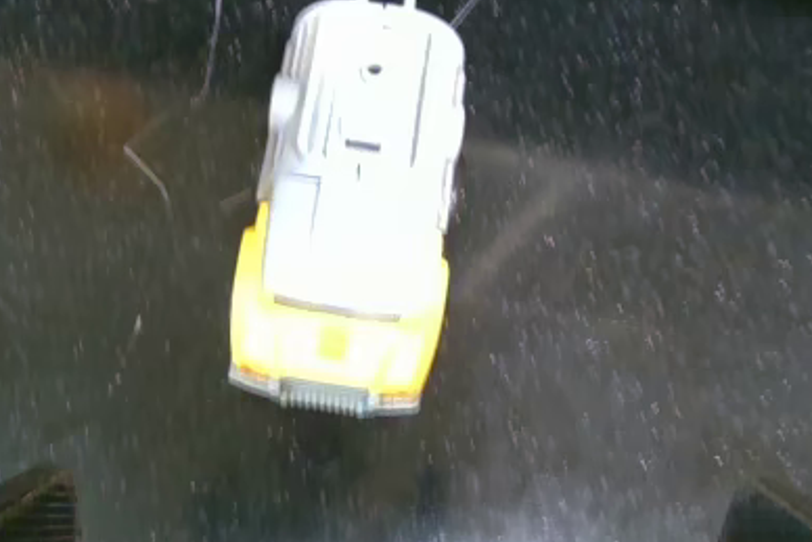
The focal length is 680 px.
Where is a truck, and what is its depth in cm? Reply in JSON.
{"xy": [344, 216], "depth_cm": 15.7}
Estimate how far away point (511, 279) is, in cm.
23.0
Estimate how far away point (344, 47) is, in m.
0.164
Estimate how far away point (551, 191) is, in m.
0.238
